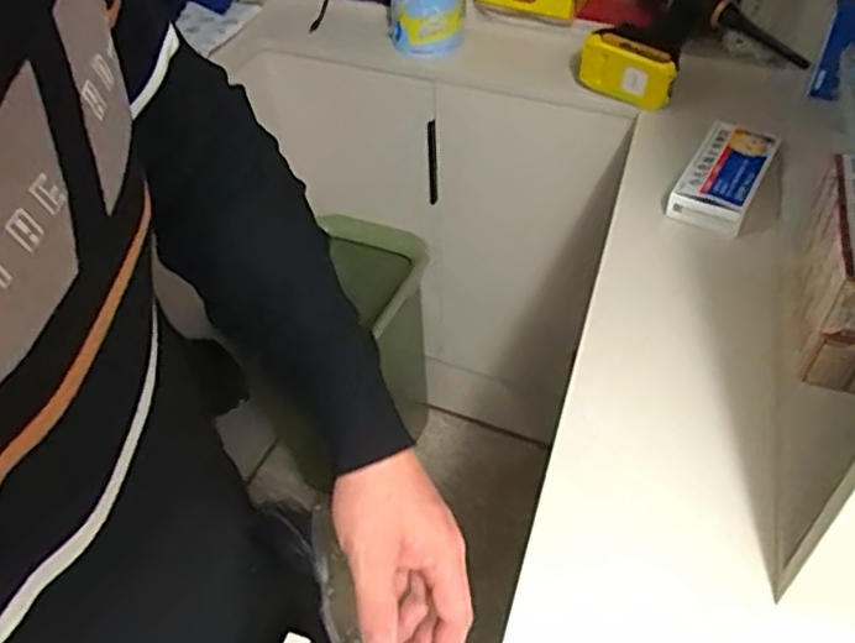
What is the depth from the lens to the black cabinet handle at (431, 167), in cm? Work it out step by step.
Opposite edges: (431, 119), (434, 205)
Physical size parallel to the image plane ≈ 13.0 cm
Size in pixels = √((434 − 431)² + (205 − 119)²) = 86 px
Focal length ≈ 750 px
Depth = focal length × physical size / size in pixels = 750 × 13.0 / 86 = 113.4 cm
